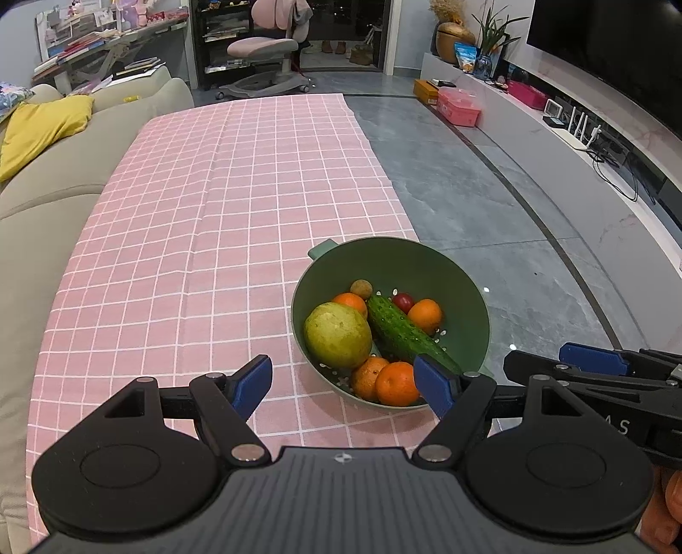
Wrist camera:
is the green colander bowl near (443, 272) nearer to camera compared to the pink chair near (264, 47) yes
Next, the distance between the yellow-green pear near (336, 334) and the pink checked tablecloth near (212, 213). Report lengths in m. 0.338 m
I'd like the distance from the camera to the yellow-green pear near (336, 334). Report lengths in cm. 28.0 cm
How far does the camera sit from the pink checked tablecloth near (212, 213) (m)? 0.490 m
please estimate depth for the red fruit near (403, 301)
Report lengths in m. 0.371 m
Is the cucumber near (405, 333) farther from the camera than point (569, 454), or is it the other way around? the cucumber near (405, 333)
